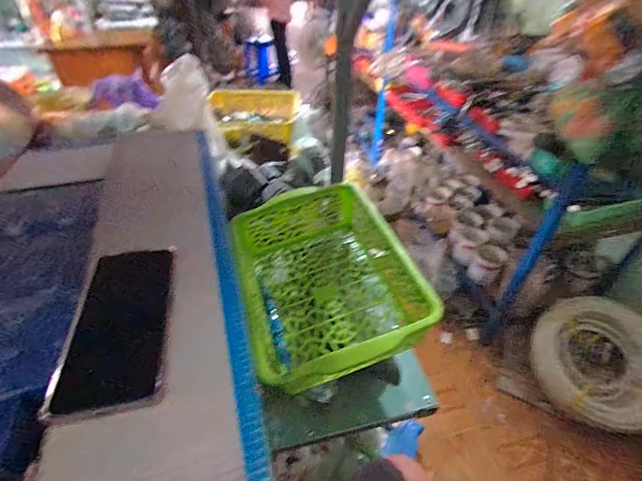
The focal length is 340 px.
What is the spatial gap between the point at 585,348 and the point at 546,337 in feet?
0.523

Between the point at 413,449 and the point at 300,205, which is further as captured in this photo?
the point at 413,449

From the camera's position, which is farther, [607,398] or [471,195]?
[471,195]

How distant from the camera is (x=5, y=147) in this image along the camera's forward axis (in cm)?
80.6

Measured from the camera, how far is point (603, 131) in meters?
0.774

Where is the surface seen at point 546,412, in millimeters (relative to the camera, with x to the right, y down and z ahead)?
(773, 587, 1154)

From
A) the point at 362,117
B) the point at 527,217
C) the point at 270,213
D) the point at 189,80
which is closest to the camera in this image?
the point at 270,213

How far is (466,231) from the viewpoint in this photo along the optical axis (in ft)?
4.739

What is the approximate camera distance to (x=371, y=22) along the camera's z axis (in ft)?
6.469

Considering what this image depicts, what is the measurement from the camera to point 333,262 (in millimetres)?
560

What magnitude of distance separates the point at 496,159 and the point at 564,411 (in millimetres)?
857

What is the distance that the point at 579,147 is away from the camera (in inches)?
32.55

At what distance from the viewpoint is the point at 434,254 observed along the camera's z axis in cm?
151.7

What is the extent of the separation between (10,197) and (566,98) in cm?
108.5

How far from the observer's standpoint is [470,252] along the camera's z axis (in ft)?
4.566

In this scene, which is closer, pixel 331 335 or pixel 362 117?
pixel 331 335

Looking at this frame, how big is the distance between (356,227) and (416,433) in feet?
2.460

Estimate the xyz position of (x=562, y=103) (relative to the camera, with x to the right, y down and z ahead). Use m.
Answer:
(0.576, -0.328, 0.805)

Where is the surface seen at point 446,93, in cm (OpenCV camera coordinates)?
(51.7, -60.7, 139.1)

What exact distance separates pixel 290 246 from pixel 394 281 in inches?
7.68

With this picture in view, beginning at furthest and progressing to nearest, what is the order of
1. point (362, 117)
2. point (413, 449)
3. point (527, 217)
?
point (362, 117) > point (527, 217) > point (413, 449)

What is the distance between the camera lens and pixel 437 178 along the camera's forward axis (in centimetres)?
186.9

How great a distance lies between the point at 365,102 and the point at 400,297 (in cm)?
228.4
